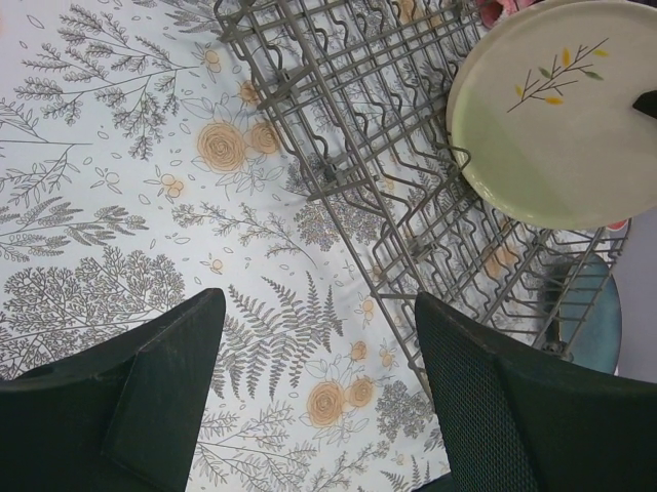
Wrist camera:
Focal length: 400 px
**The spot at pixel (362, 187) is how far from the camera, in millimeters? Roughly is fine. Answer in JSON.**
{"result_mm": 390}

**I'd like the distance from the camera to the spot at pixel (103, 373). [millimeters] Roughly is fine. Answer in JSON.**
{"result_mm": 72}

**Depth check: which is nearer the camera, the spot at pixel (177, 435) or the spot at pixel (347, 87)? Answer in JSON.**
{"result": "spot at pixel (177, 435)"}

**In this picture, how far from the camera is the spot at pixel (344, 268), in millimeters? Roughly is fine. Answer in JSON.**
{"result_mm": 378}

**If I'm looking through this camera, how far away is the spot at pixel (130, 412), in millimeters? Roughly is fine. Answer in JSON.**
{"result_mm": 78}

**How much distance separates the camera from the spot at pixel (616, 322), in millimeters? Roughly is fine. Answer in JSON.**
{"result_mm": 625}

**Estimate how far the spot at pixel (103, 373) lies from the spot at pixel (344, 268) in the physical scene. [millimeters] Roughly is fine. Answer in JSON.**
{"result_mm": 312}

